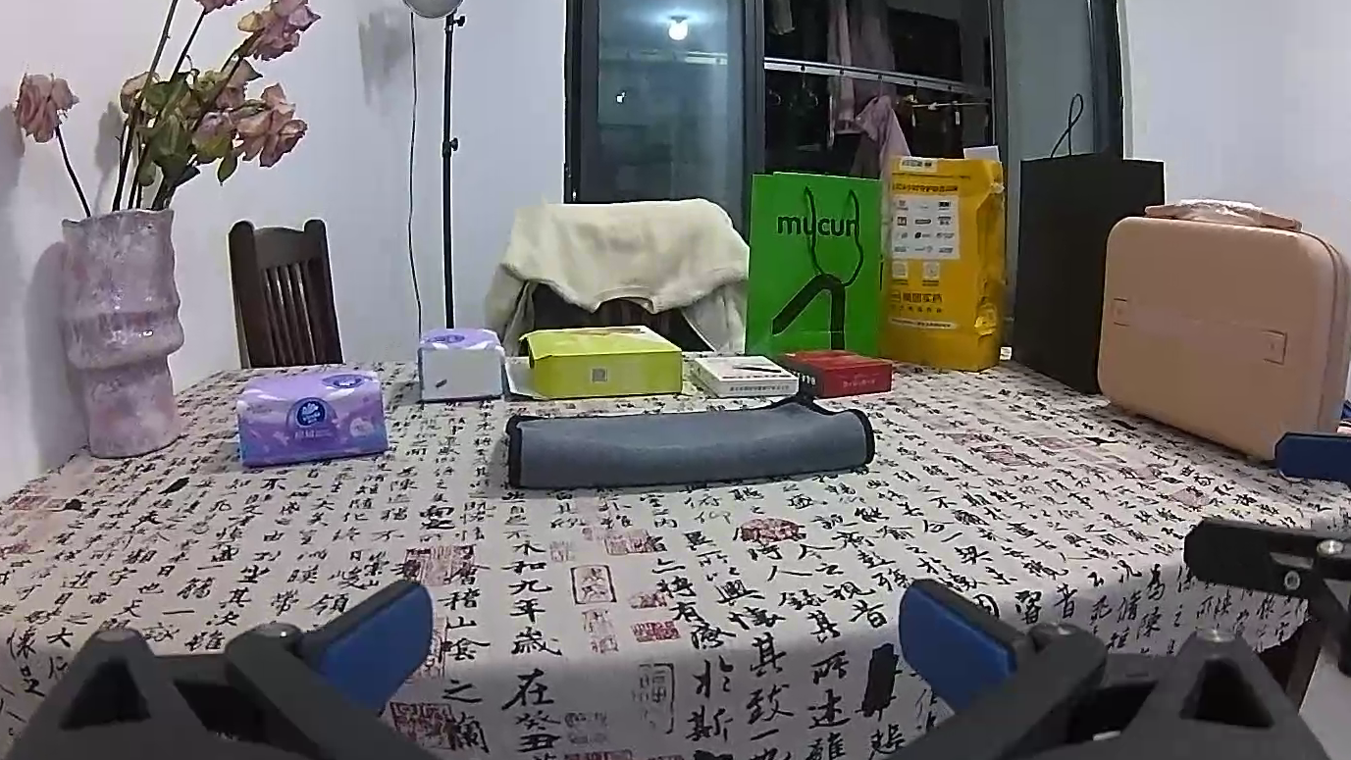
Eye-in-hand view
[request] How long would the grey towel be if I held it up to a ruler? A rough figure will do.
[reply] ~0.29 m.
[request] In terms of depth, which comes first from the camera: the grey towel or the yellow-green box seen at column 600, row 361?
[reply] The grey towel.
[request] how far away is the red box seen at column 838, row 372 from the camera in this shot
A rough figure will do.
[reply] ~0.83 m.
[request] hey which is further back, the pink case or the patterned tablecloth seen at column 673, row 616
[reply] The pink case.
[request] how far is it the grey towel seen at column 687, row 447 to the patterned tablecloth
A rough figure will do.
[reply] ~0.20 m.
